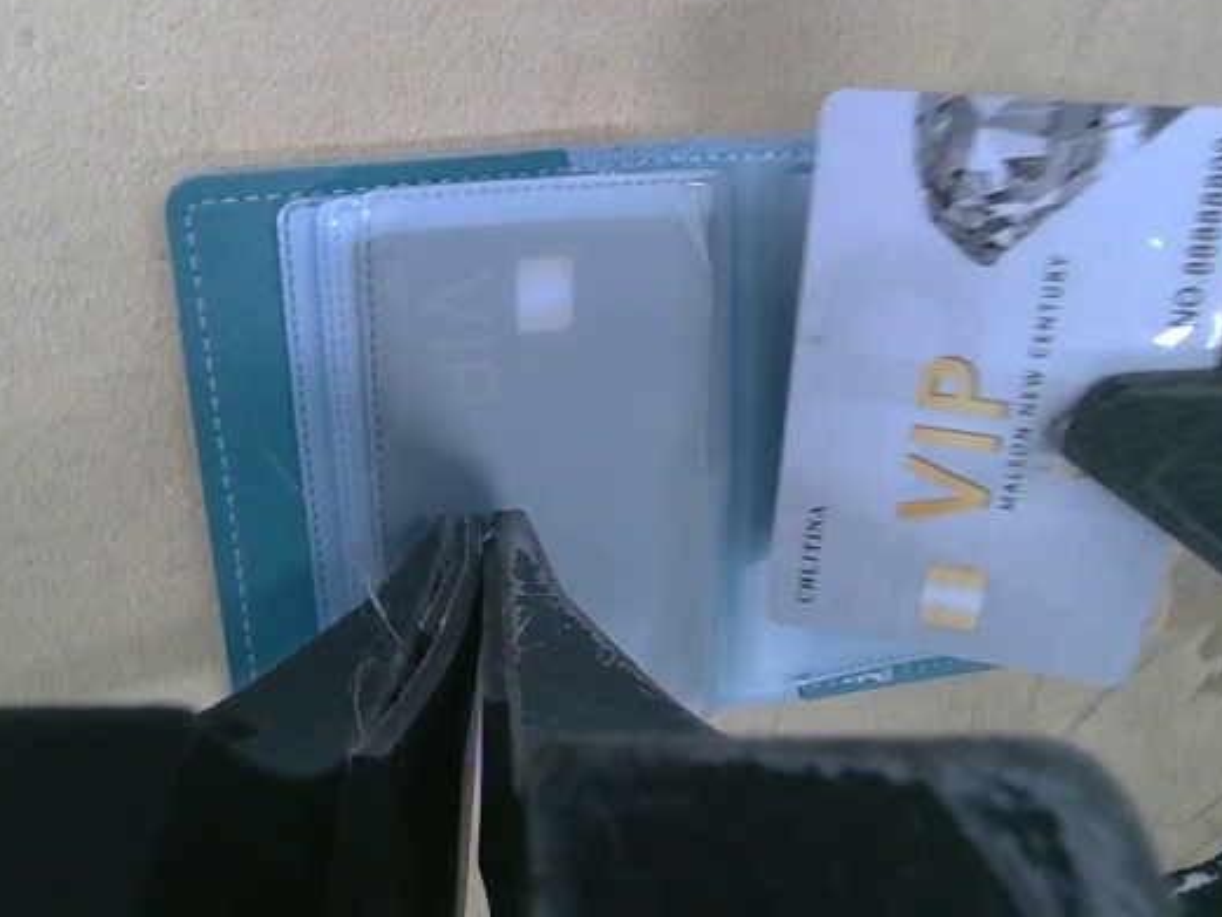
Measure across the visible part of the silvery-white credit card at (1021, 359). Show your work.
Actual size ≈ 8.1 cm
Edge pixels: (985, 660), (1053, 102)
Size in the image = √((1053 - 985)² + (660 - 102)²) = 562 px
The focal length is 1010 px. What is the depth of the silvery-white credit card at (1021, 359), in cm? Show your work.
Depth = focal length × actual size / size in the image = 1010 × 8.1 / 562 = 14.6 cm
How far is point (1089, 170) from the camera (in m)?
0.129
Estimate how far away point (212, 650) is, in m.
0.156
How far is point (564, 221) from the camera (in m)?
0.150
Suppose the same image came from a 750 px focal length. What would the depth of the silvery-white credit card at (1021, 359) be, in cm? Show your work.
Depth = focal length × actual size / size in the image = 750 × 8.1 / 562 = 10.8 cm
